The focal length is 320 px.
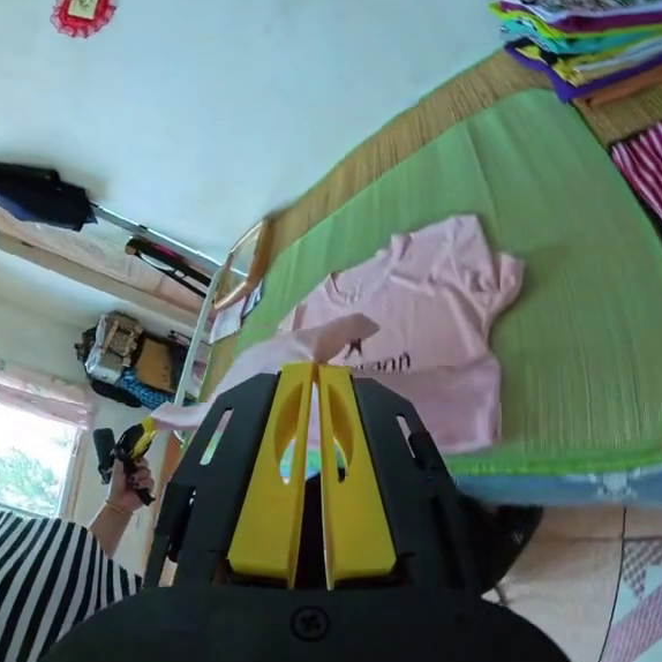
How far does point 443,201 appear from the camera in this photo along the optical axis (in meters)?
0.689

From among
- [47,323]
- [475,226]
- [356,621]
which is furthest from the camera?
[47,323]

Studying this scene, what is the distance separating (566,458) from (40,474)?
14.165 feet

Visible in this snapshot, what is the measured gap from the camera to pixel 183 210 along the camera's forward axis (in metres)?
1.546

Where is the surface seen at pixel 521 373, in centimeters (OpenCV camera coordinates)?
(27.2, 5.3, 41.4)

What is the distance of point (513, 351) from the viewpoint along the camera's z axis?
1.435 feet

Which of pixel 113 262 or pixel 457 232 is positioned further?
pixel 113 262

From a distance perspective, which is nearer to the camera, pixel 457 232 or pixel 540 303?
pixel 540 303

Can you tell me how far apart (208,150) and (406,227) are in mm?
978

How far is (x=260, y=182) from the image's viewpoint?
4.488ft

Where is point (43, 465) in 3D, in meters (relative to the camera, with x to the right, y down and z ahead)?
(-3.192, 1.380, 2.494)

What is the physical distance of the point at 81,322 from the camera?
117.34 inches

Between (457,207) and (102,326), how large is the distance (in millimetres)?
2984

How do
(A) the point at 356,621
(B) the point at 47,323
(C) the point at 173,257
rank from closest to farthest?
(A) the point at 356,621 < (C) the point at 173,257 < (B) the point at 47,323

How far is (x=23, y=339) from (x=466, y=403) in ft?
13.680

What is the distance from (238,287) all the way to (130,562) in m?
3.573

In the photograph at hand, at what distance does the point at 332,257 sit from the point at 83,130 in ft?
4.275

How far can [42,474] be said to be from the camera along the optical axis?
2456 mm

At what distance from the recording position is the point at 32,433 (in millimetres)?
2505

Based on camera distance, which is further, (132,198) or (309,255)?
(132,198)

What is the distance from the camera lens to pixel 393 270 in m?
0.730

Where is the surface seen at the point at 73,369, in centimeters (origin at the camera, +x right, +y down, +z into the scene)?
(-285.8, 34.5, 289.2)

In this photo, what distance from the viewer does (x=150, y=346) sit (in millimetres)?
2921
